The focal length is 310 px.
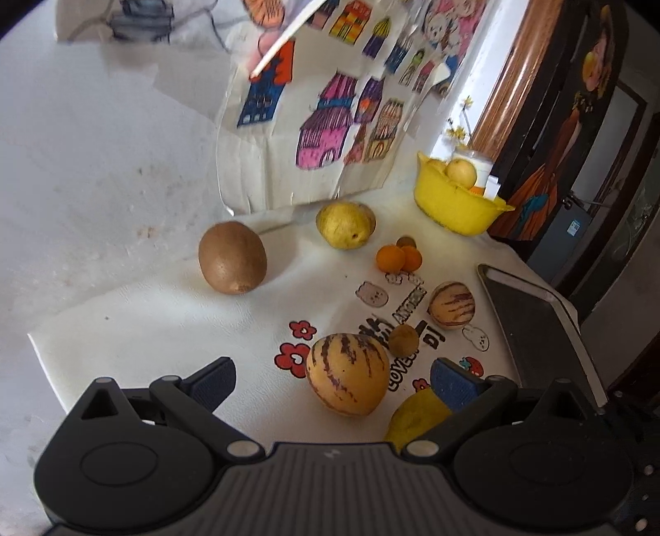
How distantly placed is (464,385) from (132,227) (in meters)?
0.227

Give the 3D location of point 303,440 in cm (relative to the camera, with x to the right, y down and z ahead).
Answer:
(-1.8, 9.4, 17.0)

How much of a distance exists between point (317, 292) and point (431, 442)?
0.226 meters

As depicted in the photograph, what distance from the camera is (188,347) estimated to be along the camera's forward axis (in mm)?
188

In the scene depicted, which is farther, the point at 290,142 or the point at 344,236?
the point at 344,236

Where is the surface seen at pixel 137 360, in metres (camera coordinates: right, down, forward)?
(-0.125, 0.047, 0.163)

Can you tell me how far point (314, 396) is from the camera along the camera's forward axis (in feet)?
0.647

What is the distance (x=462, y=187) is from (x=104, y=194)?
1.626ft

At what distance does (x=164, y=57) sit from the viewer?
124 mm

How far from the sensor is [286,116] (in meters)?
0.239

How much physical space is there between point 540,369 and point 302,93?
409 mm

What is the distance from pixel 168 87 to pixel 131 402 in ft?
0.590

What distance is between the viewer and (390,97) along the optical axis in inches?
13.67

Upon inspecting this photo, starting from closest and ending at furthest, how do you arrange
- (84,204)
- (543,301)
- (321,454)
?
(321,454), (84,204), (543,301)

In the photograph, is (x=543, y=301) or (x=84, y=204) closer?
(x=84, y=204)

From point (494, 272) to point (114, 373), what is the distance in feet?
1.707

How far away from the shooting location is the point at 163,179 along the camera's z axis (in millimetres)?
186

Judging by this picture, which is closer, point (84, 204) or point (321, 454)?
point (321, 454)

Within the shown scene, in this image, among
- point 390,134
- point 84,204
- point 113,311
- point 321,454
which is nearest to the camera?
point 321,454

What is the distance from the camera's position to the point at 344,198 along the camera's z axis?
17.30 inches

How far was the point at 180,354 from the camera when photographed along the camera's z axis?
0.180 meters

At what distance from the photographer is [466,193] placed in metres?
0.473

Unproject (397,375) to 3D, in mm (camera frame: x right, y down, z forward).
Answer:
(52, 72, 238)
